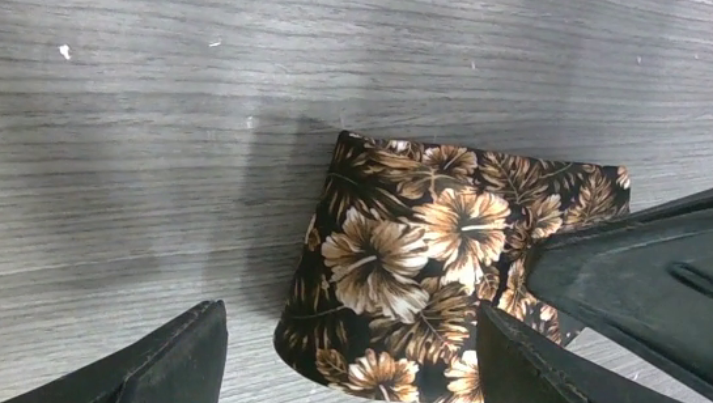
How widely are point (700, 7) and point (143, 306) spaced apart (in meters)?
0.27

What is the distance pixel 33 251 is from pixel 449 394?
0.382 feet

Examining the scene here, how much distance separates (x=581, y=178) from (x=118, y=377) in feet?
0.62

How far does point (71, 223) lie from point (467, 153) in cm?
11.4

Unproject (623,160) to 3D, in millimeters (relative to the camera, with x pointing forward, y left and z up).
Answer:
(263, -124, 19)

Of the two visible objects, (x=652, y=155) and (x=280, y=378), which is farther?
(x=652, y=155)

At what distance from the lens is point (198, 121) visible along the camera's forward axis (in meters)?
0.16

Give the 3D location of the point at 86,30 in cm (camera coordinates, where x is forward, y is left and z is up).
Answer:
(13.8, 6.4, 4.0)

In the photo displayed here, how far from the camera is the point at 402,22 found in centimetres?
18.3

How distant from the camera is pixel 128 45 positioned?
0.470 ft

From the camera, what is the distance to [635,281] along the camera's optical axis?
0.14 metres

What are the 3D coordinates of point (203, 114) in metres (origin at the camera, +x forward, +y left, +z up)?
(0.157, 0.042, 0.024)

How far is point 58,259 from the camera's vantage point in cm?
14.6

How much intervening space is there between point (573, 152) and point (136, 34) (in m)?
0.18

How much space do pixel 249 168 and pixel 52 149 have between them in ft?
0.17

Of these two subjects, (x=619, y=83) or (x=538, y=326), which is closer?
(x=538, y=326)

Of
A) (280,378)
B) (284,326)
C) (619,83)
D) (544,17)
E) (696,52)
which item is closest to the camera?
(284,326)

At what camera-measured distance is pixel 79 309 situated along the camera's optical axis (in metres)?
0.15

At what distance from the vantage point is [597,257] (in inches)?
5.69

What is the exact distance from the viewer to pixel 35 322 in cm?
14.6

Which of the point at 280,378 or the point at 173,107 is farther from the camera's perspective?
the point at 280,378

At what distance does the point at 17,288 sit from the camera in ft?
0.47

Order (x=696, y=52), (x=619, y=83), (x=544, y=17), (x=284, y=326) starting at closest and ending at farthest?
(x=284, y=326), (x=544, y=17), (x=619, y=83), (x=696, y=52)
